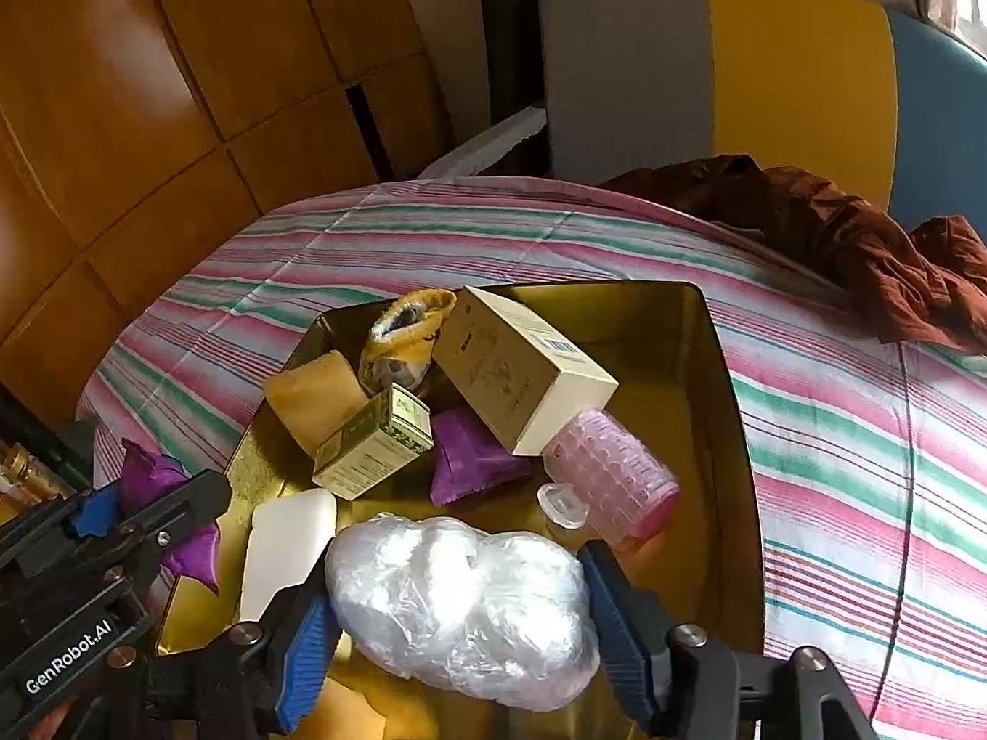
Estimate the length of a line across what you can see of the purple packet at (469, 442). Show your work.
Real size ≈ 5.0 cm
Opposite edges: (456, 407), (486, 489)
Size in pixels = √((486 - 456)² + (489 - 407)²) = 87 px
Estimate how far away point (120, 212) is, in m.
0.591
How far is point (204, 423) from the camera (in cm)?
37.1
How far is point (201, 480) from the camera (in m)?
0.146
